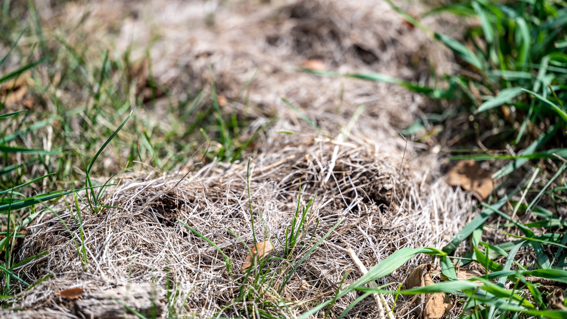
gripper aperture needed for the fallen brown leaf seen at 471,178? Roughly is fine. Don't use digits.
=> Three centimetres
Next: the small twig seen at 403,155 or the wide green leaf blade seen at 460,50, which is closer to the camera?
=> The small twig
